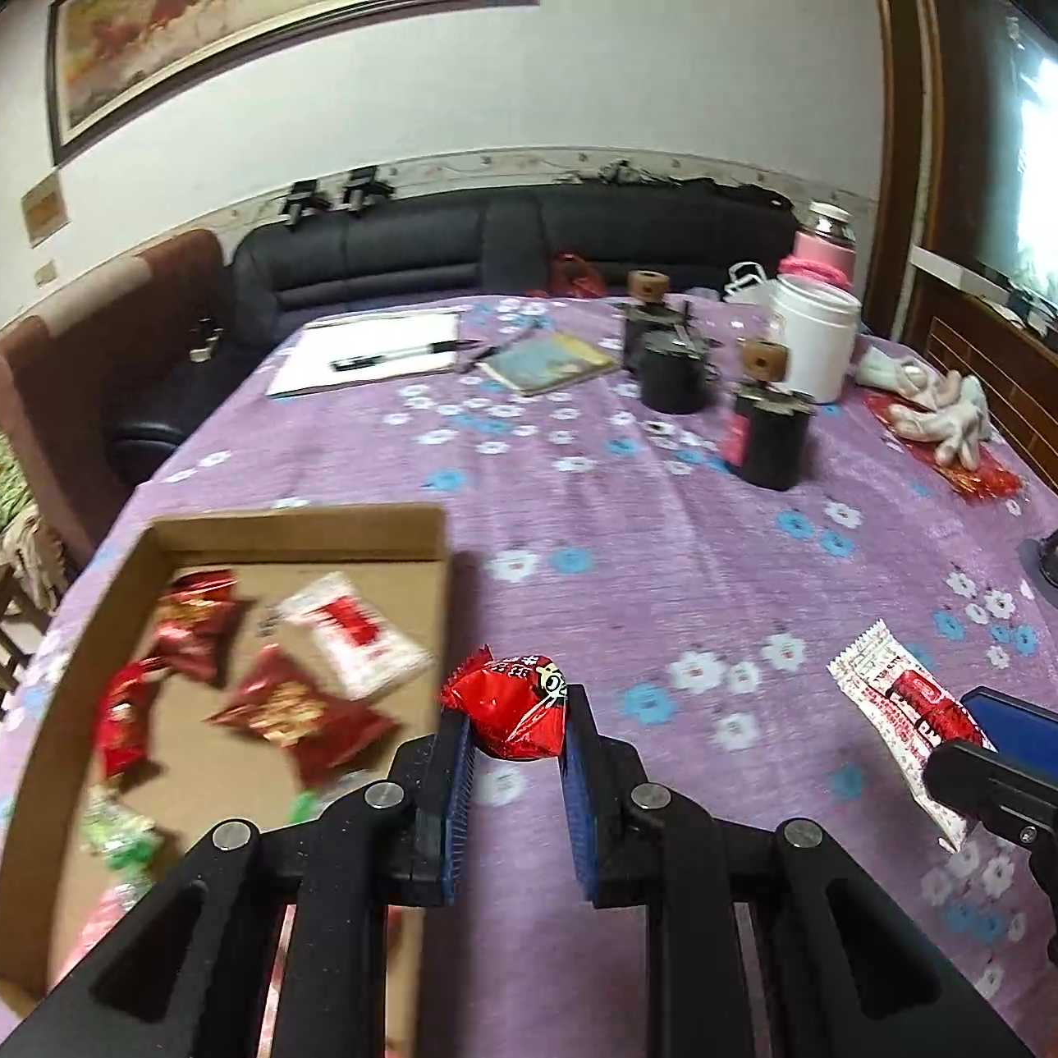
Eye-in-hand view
(1) If the brown cardboard box at (212, 776) were shoved to the right across the picture, would it head toward the edge or the middle?
Solution: The middle.
(2) Does the left side of the frame lie nearer to the brown cardboard box at (212, 776) than the right side does?
Solution: Yes.
